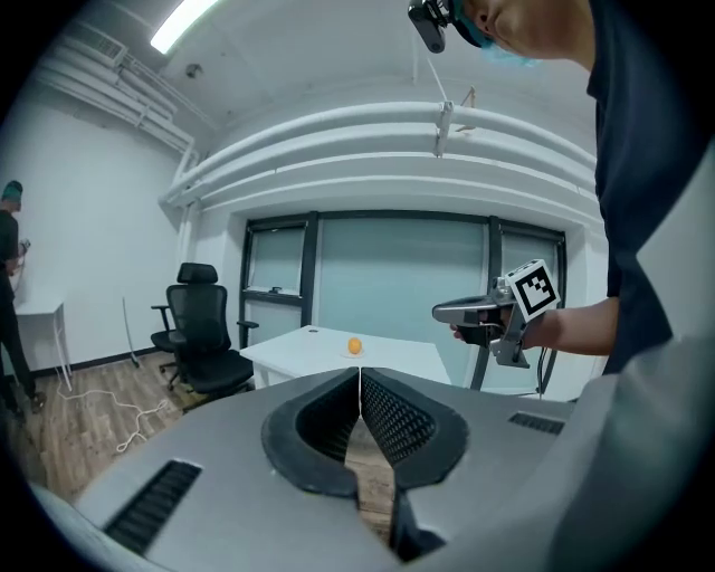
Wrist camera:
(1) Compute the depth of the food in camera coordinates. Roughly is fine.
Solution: 0.8 metres
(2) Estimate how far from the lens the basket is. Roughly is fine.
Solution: Not visible
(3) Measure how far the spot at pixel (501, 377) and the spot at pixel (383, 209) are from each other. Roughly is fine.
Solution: 2.0 metres
